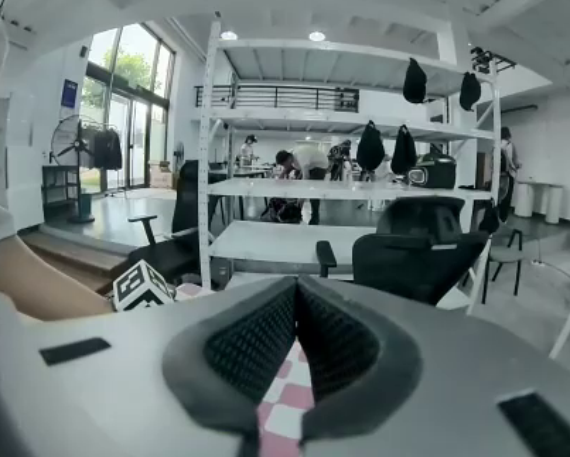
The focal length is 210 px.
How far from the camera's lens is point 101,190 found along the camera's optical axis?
3.876 meters

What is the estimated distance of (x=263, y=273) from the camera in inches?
75.15

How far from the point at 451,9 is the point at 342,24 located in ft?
18.133

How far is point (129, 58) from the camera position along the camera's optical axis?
3424 mm

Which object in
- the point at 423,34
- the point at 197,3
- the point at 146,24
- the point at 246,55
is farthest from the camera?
the point at 423,34

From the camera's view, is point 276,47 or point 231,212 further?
point 231,212

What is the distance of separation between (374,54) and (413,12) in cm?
108.7

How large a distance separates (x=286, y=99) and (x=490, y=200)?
6.082 meters

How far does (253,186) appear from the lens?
4.011ft

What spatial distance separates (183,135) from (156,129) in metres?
0.820

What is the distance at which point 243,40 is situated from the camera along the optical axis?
861mm

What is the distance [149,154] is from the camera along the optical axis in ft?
17.186

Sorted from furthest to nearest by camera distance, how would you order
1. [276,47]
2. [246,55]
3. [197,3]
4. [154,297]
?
1. [197,3]
2. [246,55]
3. [276,47]
4. [154,297]

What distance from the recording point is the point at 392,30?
14.415ft

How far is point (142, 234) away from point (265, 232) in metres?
1.743

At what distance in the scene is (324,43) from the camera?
0.855 metres

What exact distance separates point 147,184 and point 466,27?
7.276 m

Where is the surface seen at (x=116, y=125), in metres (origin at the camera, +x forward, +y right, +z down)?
(3.869, -3.976, -2.144)

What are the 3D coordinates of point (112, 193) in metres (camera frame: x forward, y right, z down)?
(4.165, -3.951, -0.602)

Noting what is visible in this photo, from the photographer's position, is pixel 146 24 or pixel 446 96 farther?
pixel 146 24

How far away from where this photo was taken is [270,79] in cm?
142.7

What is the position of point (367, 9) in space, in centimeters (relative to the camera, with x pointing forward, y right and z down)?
(113.1, 70.0, -183.1)
